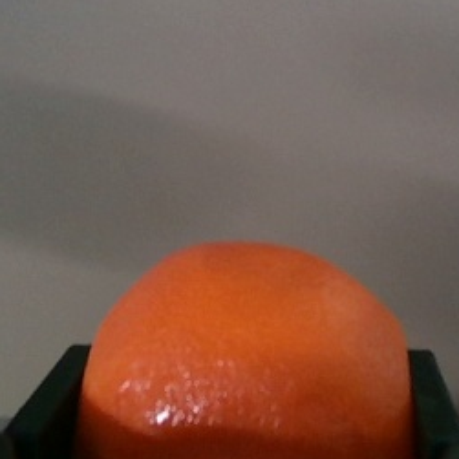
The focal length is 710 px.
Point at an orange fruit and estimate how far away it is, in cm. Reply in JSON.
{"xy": [245, 421], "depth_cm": 11.7}
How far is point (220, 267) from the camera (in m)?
0.140
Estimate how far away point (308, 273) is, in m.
0.142
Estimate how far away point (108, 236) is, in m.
0.304
